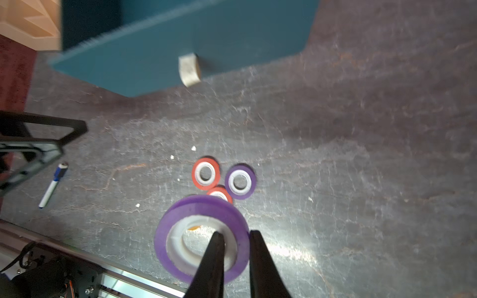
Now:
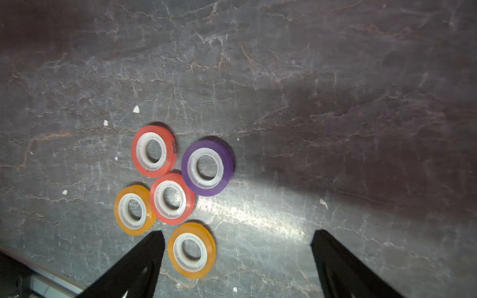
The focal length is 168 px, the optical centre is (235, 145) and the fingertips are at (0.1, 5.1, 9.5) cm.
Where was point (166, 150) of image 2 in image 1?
[214, 172]
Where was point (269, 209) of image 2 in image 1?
[279, 206]
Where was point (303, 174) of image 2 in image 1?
[297, 183]
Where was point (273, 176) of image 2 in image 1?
[280, 185]
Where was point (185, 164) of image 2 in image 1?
[227, 180]
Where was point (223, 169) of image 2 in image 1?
[251, 182]
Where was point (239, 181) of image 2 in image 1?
[260, 189]
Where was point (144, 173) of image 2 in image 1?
[200, 187]
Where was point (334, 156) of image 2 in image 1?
[313, 172]
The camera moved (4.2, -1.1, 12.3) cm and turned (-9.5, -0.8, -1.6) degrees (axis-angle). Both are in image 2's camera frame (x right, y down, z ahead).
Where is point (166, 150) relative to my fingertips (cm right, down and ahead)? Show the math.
In image 1: (214, 172)
Lens distortion: small
Corrected for the turn = (214, 172) rotated by (9.5, 0.8, 1.6) degrees = (216, 143)
Parallax in x = 216 - 166 = 50 px
Pixels from centre = 216 - 235 = -19 px
Depth = (focal length · move right - pixels from centre · move ahead) / parallax = (168 · 4.2 - (-19) · 12.3) / 50 = (705.6 - (-233.7)) / 50 = 939.3 / 50 = 18.8 cm
Right of the camera = (x - centre x) · depth / focal length = (166 - 235) · 18.8 / 168 = -7.7 cm
Down from the camera = (y - centre y) · depth / focal length = (150 - 145) · 18.8 / 168 = 0.6 cm
Offset = (right, down, depth) - fingertips = (-7.7, 0.6, 18.8) - (0.1, 5.1, 9.5) = (-7.8, -4.5, 9.3) cm
Between the fingers? no
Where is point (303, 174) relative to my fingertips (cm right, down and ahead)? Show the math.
In image 1: (297, 183)
Lens distortion: small, but non-square pixels can throw off triangulation
Depth ≈ 15.6 cm
Right of the camera ≈ 6.3 cm
Down from the camera ≈ 2.5 cm
Offset = (right, down, depth) - fingertips = (6.3, 2.5, 15.6) - (0.1, 5.1, 9.5) = (6.2, -2.6, 6.1) cm
Between the fingers? no
